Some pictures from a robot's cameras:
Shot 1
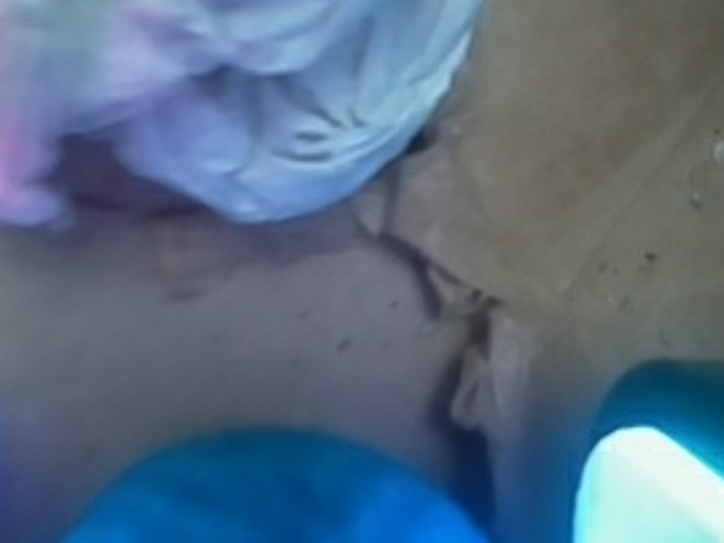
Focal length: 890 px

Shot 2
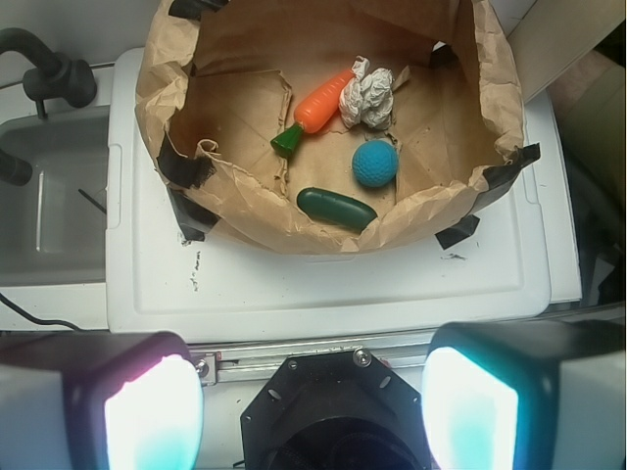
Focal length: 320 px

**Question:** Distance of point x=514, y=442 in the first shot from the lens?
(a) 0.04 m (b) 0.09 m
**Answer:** (b)

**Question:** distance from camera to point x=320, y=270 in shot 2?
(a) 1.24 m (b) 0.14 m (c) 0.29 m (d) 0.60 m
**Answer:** (c)

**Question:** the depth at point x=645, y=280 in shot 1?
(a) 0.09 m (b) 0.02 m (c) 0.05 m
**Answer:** (a)

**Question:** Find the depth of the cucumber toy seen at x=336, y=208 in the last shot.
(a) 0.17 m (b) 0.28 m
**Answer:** (b)

